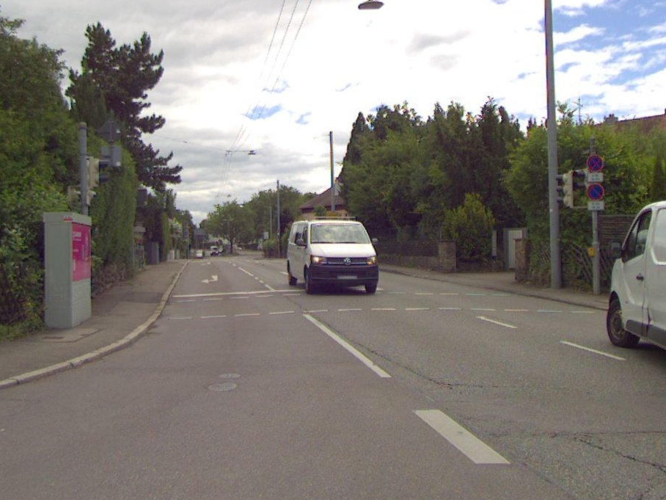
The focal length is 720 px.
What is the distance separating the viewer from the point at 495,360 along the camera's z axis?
8.60 m

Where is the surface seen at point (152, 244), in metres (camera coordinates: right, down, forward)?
(-11.49, -0.36, 44.91)

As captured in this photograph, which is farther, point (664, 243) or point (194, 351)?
point (194, 351)

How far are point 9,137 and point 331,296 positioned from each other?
26.0ft

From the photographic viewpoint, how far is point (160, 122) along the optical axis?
1649 inches

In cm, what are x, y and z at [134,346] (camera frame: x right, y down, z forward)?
(-283, 133, 1010)

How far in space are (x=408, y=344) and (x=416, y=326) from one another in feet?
5.67

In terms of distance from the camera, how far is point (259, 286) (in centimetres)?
2064

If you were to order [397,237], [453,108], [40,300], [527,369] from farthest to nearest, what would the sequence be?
1. [397,237]
2. [453,108]
3. [40,300]
4. [527,369]

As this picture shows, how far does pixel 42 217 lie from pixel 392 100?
152 feet

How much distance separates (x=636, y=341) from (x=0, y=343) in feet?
28.0

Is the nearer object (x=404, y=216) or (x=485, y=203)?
(x=485, y=203)

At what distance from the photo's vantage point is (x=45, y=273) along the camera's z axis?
1188cm

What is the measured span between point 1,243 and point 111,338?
2885 millimetres

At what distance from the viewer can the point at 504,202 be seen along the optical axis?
1247 inches

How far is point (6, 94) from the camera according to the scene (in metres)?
14.2

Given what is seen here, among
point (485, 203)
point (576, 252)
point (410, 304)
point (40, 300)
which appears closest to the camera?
point (40, 300)

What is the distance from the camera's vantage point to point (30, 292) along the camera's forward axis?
11.6 m

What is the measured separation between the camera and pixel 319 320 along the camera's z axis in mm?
12768

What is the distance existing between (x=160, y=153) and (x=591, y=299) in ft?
100

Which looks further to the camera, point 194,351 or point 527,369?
point 194,351

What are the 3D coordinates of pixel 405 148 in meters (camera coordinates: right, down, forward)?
(3.88, -5.29, 39.77)

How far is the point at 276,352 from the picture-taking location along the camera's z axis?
928 centimetres
